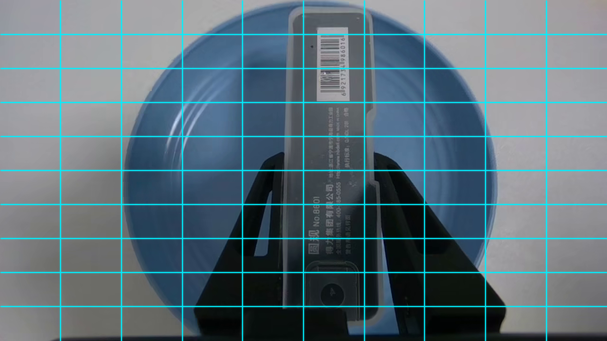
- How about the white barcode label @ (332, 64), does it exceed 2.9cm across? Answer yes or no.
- No.
